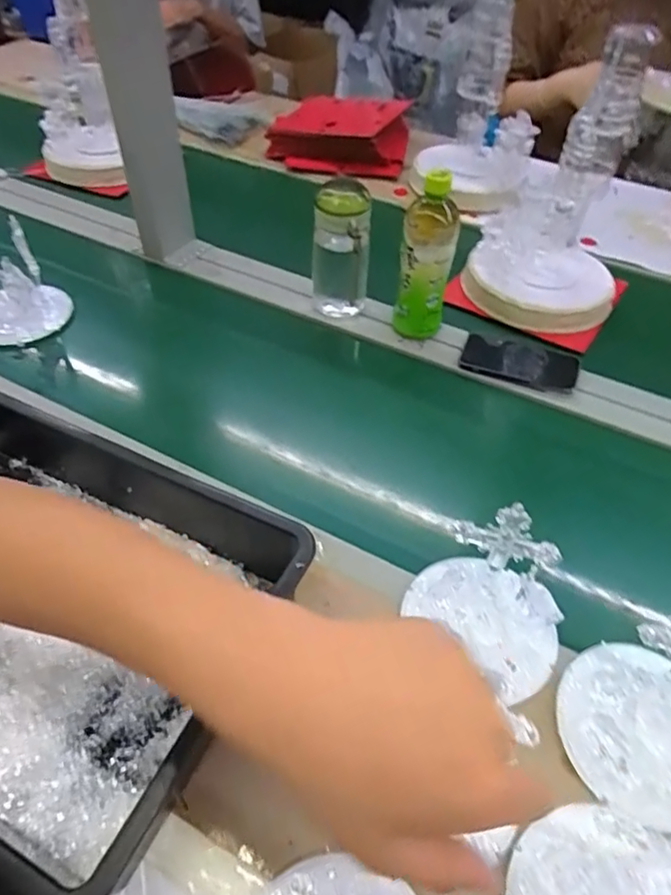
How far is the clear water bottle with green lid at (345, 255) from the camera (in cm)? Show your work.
Edge pixels: (344, 177), (337, 318)
Actual span ≈ 18.8 cm
Span in pixels = sqrt((344 - 337)^2 + (318 - 177)^2) = 141 px
Focal length ≈ 590 px
Depth = focal length * actual span / span in pixels = 590 * 18.8 / 141 = 78.7 cm
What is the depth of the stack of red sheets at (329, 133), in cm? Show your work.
Edge pixels: (265, 133), (408, 140)
Actual span ≈ 29.0 cm
Span in pixels = sqrt((408 - 265)^2 + (140 - 133)^2) = 143 px
Depth = focal length * actual span / span in pixels = 590 * 29.0 / 143 = 119.7 cm
